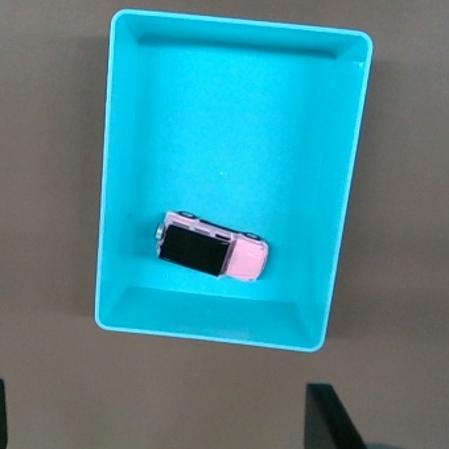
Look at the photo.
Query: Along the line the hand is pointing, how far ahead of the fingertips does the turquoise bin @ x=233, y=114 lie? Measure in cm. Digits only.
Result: 42.8
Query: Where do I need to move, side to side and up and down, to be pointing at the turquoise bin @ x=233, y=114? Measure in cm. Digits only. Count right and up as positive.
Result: 5.9, 11.7
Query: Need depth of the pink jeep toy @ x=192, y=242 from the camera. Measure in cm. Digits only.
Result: 56.1
